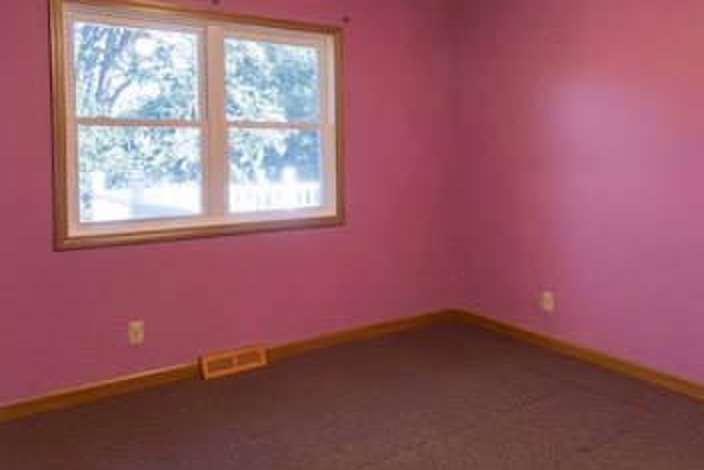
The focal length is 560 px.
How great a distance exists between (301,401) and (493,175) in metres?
2.05

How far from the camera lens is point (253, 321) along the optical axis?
361 centimetres

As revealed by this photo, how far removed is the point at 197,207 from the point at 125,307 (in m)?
0.68

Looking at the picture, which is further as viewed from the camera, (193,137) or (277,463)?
(193,137)

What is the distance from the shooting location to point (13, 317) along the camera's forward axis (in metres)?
2.90

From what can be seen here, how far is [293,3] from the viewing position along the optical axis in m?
3.47

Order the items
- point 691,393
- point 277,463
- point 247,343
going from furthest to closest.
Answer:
point 247,343 → point 691,393 → point 277,463

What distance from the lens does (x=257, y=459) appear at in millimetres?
2536

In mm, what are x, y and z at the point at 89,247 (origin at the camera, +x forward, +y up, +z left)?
(3045, -44, 1383)

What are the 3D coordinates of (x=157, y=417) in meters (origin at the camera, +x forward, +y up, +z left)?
(2.94, -0.87, 0.96)

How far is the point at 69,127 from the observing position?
115 inches

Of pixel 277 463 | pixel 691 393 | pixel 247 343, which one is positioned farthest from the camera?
pixel 247 343

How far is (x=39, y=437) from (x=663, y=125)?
3492 millimetres

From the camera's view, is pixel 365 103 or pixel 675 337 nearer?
pixel 675 337

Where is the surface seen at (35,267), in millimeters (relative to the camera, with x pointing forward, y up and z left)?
(2928, -142, 1593)

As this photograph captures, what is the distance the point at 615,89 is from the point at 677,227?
0.85 m

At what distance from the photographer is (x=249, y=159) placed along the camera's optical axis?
3557 mm

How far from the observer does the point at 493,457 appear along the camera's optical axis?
98.2 inches

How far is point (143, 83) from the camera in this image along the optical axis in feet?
10.3

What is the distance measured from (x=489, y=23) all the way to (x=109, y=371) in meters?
3.29

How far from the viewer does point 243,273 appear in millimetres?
3539

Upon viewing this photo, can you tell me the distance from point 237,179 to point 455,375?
1.76m

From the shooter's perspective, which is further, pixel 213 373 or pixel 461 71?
pixel 461 71
